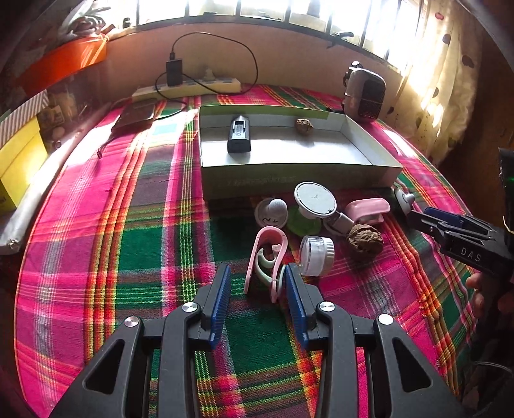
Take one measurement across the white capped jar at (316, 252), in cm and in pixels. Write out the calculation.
Real size ≈ 2.7 cm
Edge pixels: (315, 277), (318, 236)
Size in pixels = √((318 − 315)² + (277 − 236)²) = 41 px
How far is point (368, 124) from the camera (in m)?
0.403
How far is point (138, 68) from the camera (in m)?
0.354
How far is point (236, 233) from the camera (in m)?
0.153
